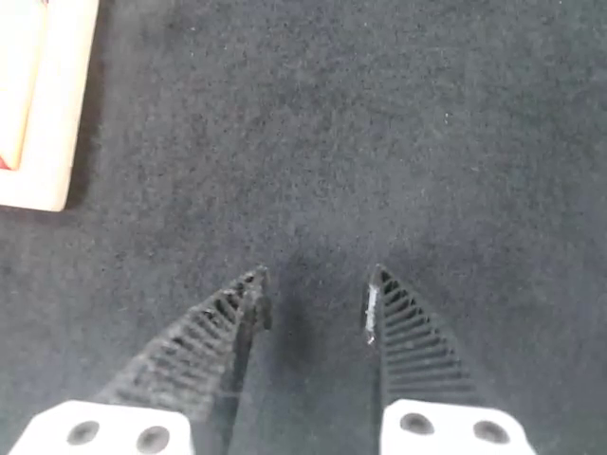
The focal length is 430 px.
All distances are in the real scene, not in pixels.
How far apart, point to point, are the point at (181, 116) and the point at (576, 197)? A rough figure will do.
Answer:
roughly 13 cm
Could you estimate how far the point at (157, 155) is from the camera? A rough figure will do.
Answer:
About 14 cm from the camera.
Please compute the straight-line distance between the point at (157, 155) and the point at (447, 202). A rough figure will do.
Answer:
Around 10 cm, point to point.
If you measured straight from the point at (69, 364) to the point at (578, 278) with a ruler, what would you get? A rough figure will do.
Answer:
17 cm
